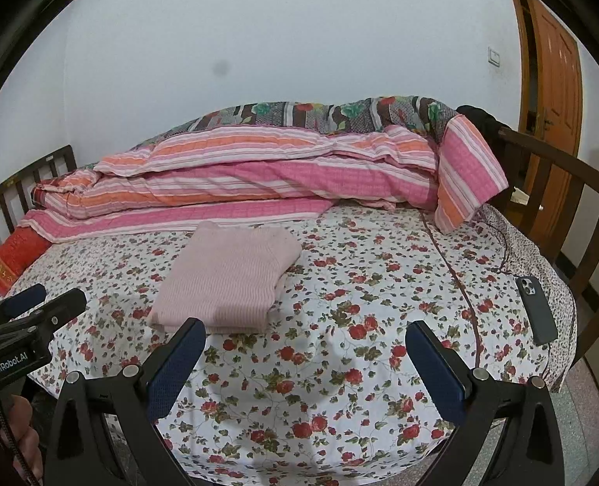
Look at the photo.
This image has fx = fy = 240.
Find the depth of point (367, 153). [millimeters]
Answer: 570 mm.
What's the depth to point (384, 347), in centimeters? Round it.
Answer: 27 cm.
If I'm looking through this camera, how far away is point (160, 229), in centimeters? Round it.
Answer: 57 cm.
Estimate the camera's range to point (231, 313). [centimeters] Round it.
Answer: 27 cm.
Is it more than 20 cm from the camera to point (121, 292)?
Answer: Yep.
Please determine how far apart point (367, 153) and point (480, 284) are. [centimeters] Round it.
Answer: 41 cm.
